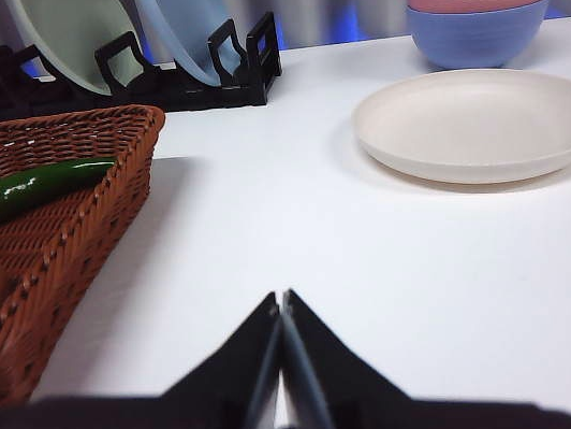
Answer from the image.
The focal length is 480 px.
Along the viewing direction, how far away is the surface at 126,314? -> ~30.0 centimetres
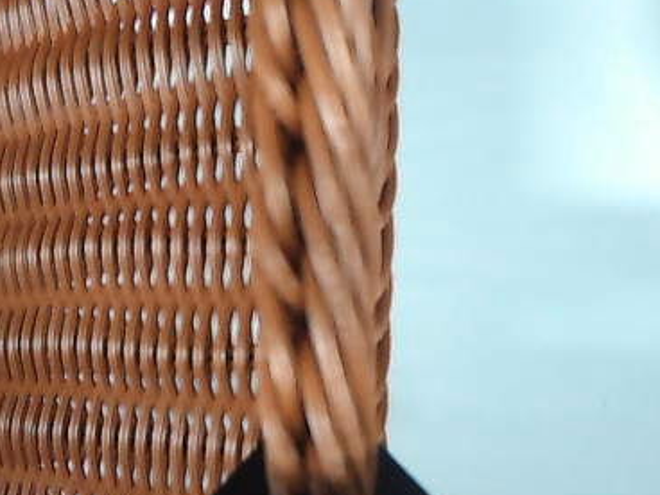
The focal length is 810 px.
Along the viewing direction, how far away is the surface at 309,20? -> ~10.3 centimetres
